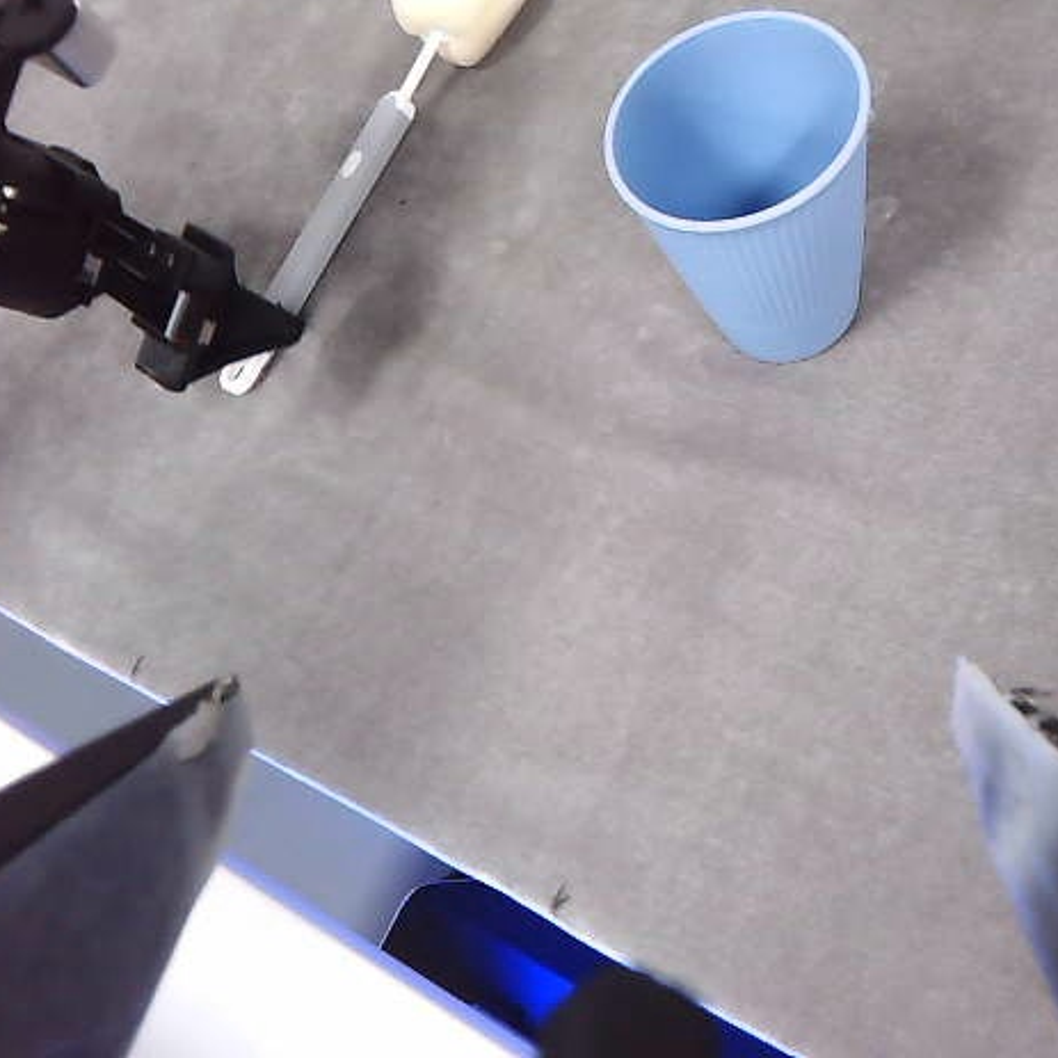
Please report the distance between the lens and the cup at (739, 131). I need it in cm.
36.8 centimeters

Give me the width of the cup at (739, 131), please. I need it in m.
0.077 meters

